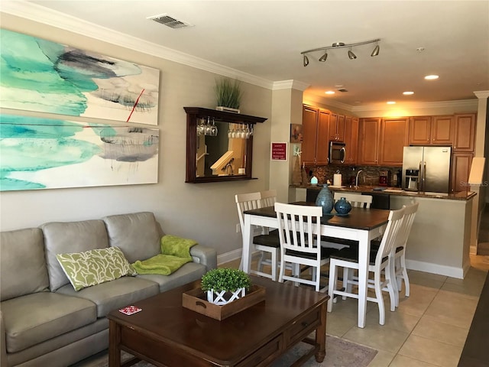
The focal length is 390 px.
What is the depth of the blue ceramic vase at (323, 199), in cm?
396.7
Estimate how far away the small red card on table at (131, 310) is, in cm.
235.4
